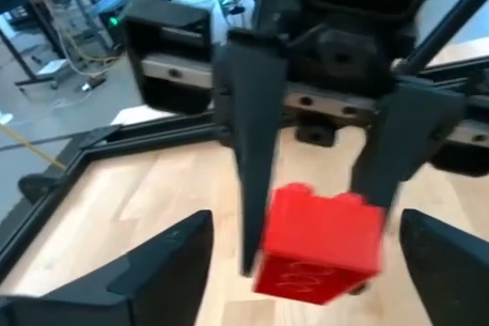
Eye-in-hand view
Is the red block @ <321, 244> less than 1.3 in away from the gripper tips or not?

Yes

